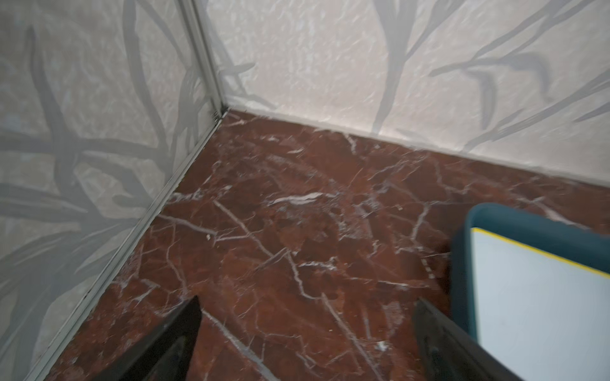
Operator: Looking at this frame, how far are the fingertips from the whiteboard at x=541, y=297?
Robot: 41.2 cm
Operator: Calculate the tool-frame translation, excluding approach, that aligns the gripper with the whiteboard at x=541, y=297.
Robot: right: 34.1 cm; down: 17.9 cm
